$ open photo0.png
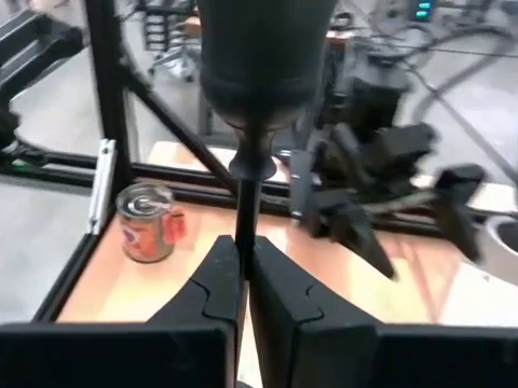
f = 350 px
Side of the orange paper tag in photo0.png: left.
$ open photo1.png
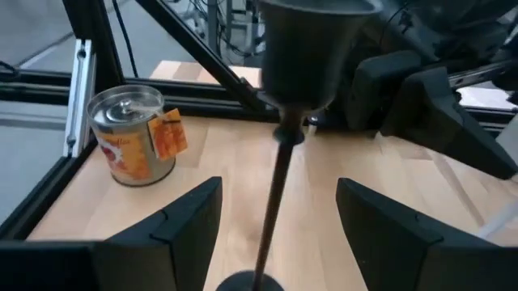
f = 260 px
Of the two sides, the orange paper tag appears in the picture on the left.
